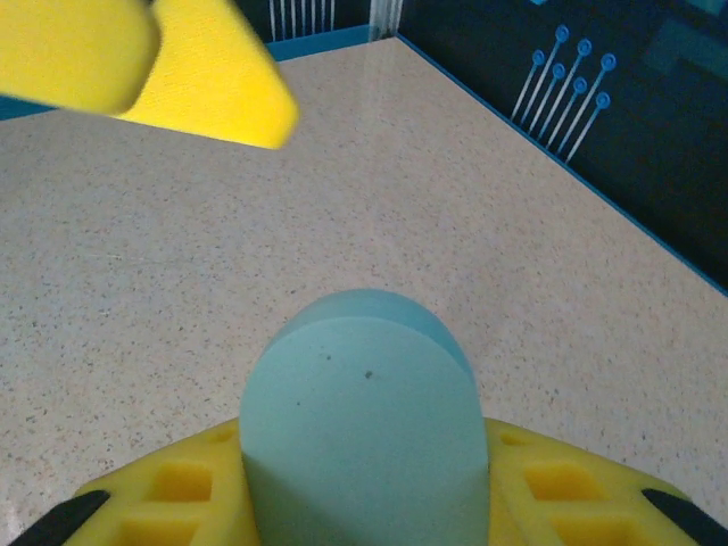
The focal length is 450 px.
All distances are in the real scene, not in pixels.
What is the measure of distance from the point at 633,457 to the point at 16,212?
62.7cm

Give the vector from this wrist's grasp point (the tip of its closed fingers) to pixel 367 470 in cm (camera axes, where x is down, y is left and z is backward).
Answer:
(-0.5, 0.1, 2.4)

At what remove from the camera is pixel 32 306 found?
39.1 centimetres

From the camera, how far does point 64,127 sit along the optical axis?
0.542 metres

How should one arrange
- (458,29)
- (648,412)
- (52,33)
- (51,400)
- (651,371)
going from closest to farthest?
1. (52,33)
2. (51,400)
3. (648,412)
4. (651,371)
5. (458,29)

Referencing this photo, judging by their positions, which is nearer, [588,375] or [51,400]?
[51,400]

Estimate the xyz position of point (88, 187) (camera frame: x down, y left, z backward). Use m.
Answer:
(-0.100, 0.306, -0.487)

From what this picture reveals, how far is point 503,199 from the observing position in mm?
543

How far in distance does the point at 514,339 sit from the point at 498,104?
1.384 feet

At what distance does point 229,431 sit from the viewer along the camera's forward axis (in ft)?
0.264

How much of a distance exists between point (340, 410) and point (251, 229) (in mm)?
427

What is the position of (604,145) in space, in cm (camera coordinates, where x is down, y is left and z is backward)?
(-17.0, -30.6, -56.6)

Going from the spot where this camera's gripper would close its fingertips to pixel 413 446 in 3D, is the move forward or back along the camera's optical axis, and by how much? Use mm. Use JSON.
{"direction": "back", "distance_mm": 25}

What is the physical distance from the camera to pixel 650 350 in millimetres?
429

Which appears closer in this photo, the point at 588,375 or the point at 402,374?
the point at 402,374

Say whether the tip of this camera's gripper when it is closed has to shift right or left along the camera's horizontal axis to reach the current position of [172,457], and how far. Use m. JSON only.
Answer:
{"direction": "left", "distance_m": 0.032}

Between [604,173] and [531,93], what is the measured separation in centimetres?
15.3

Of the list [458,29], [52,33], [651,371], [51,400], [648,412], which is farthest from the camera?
[458,29]

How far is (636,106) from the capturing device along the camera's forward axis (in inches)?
20.31

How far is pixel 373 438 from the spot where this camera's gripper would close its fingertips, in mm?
27

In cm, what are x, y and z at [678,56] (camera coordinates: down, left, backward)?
(-23.3, -32.9, -46.3)

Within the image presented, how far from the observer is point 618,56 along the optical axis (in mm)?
512

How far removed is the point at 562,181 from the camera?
0.577 metres

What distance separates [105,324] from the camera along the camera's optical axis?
1.272ft

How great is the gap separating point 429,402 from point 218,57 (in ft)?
0.378

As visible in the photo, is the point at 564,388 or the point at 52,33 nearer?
the point at 52,33

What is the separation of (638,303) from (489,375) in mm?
199
